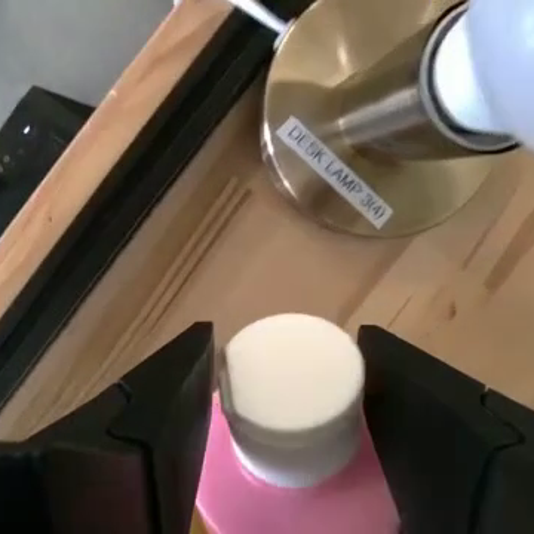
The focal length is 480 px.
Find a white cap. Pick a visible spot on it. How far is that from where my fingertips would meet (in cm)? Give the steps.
Where the fingertips would meet: pixel (289, 354), depth ≈ 11.0 cm
White cap: pixel (292, 378), depth ≈ 8.9 cm
Ahead = object depth - fingertip depth = 8.9 - 11.0 = -2.1 cm
Right of the fingertips ≈ -0.1 cm
Down from the fingertips ≈ 0.1 cm
Straight-line distance = sqrt(ahead^2 + right^2 + down^2) = sqrt((-2.1)^2 + (-0.1)^2 + 0.1^2) = 2.1 cm
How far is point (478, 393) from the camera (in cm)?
7.2
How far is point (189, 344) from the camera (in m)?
0.09
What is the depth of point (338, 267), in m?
0.21
